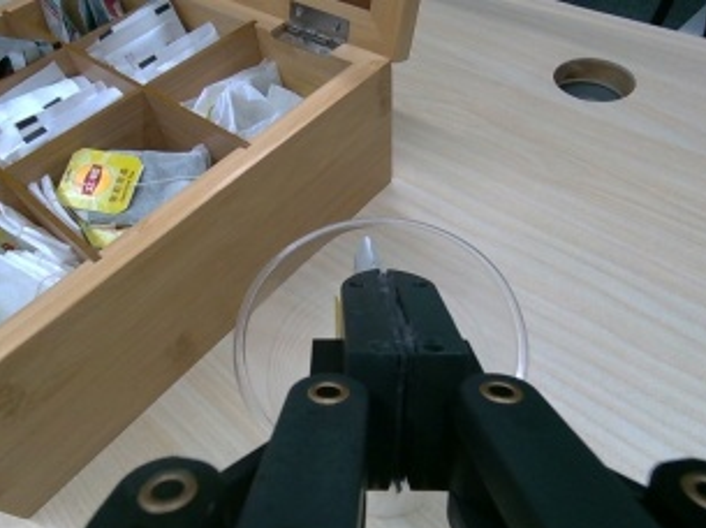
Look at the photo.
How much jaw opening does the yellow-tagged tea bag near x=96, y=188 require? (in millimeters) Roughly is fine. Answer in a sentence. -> It's about 32 mm across.
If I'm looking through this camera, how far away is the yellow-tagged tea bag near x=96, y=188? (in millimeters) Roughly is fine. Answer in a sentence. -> It's about 209 mm away.
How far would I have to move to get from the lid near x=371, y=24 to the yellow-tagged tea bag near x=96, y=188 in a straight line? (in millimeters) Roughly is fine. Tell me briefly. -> Straight line: 140 mm.
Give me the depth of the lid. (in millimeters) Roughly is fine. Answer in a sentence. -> It's roughly 226 mm from the lens.
